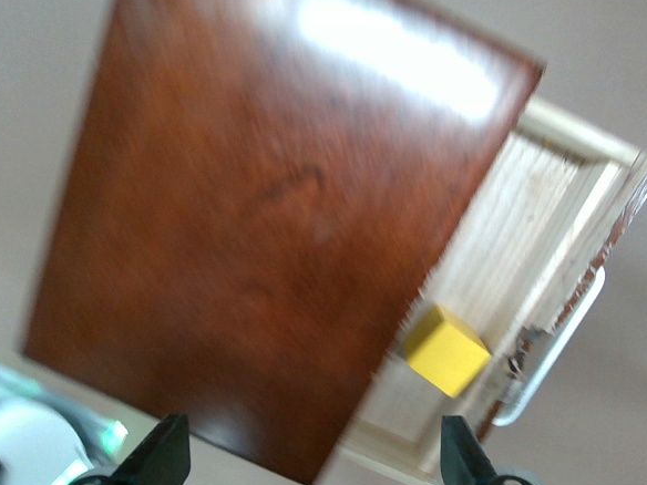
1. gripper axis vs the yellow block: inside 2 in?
No.
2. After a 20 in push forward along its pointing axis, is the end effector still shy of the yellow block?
No.
